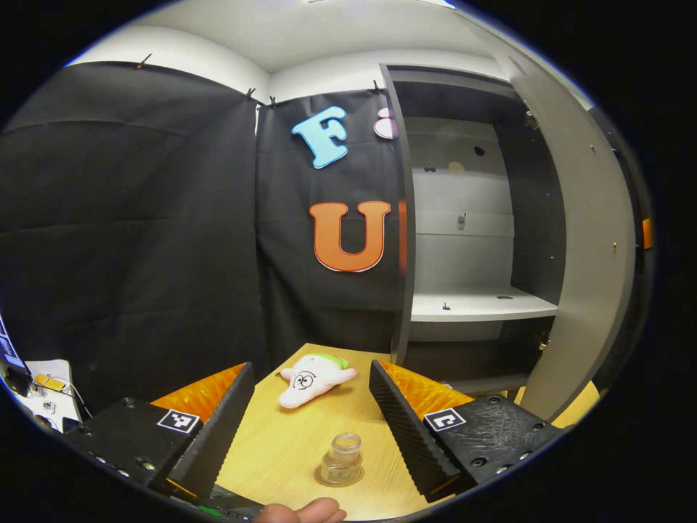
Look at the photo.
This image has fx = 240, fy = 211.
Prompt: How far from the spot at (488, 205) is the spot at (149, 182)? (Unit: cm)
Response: approx. 110.1 centimeters

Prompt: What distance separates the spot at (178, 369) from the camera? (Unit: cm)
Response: approx. 61.1 centimeters

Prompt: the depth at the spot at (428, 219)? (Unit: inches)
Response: approx. 24.9 inches

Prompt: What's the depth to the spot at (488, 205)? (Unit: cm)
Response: approx. 59.5 centimeters

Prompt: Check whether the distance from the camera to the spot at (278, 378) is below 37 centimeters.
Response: no

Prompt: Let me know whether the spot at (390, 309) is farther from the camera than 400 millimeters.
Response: yes

